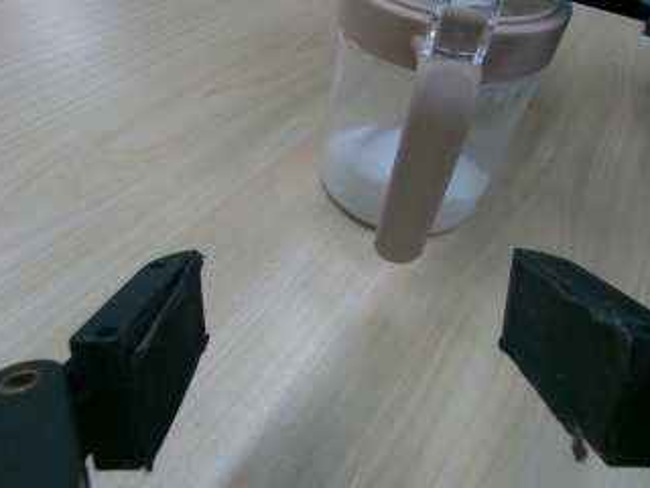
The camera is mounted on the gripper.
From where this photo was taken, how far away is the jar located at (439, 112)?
About 120 mm.
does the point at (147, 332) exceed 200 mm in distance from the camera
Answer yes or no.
No.
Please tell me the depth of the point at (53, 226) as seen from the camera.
About 185 mm.
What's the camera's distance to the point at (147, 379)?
About 69 mm.
